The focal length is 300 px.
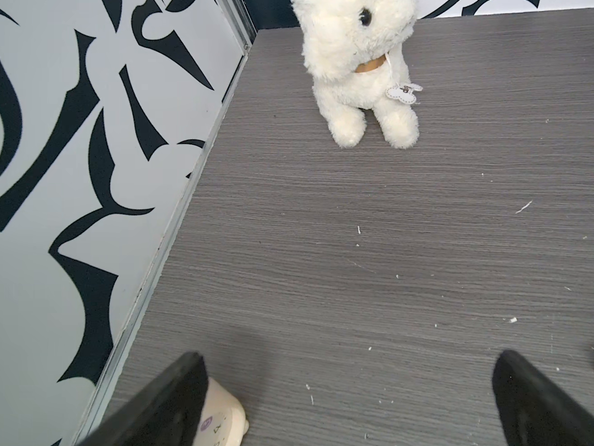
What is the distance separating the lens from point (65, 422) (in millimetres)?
413

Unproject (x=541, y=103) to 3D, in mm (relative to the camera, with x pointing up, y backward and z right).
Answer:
(148, -346, 324)

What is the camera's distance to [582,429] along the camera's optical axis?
0.191ft

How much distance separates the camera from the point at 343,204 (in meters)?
0.375

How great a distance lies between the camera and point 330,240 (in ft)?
1.182

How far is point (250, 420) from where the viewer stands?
31.1 centimetres

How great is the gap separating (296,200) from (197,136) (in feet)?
0.829

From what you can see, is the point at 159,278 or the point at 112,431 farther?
the point at 159,278

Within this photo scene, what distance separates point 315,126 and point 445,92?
0.196 m

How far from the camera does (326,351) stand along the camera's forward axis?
31.2cm

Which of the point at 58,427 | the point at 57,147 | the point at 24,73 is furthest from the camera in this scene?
the point at 58,427

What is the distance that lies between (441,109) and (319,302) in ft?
0.966

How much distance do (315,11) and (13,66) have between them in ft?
0.981

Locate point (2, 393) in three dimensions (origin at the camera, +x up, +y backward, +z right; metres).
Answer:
(-0.154, -0.361, -0.282)

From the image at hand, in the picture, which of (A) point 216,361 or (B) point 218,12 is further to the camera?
(B) point 218,12

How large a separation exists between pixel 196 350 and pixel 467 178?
35.8 cm

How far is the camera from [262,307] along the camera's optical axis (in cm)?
35.3

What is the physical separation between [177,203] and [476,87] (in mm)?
488

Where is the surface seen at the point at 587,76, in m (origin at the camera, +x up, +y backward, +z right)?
(0.186, -0.342, 0.395)

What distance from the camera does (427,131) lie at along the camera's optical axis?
381mm

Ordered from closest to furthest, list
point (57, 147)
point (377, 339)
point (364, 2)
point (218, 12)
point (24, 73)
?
point (364, 2), point (377, 339), point (24, 73), point (57, 147), point (218, 12)

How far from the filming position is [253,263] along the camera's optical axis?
38.0cm

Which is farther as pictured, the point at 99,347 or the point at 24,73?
the point at 99,347
